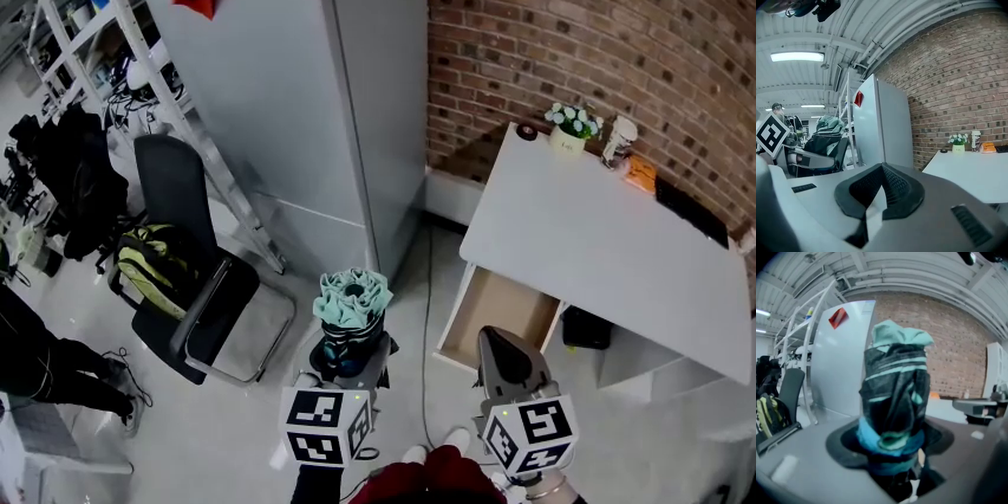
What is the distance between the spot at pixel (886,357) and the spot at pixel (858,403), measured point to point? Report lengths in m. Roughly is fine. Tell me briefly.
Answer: Close to 0.46 m.
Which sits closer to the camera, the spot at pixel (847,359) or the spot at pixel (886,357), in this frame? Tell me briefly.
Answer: The spot at pixel (886,357), by the look of it.
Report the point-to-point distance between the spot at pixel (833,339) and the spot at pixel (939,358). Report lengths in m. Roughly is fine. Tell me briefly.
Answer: ~1.21 m
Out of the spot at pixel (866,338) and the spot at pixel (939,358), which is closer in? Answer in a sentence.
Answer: The spot at pixel (866,338) sits closer.
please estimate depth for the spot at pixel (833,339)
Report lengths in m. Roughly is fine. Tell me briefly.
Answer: Roughly 0.44 m.
